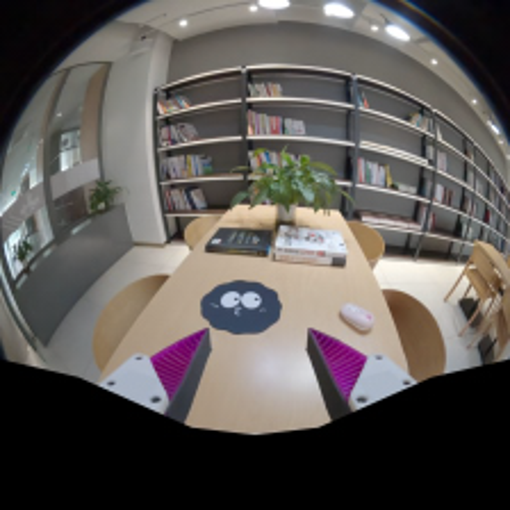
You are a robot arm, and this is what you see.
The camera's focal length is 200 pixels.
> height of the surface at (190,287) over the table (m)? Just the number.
0.000
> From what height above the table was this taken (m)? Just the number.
0.386
